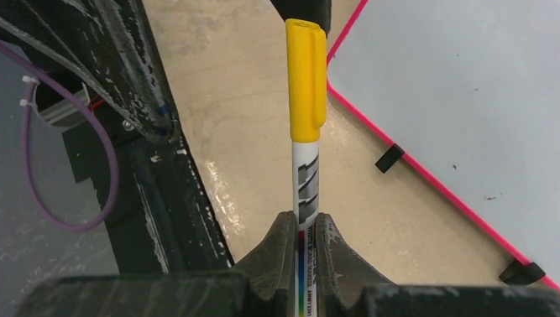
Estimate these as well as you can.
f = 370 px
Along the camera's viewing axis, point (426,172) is 322 mm out.
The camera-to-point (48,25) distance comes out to 99 mm.
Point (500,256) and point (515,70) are 167 mm apart.
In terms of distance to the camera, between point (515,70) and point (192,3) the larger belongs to point (192,3).
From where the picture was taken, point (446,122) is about 304 mm away.
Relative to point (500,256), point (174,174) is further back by 87 mm.
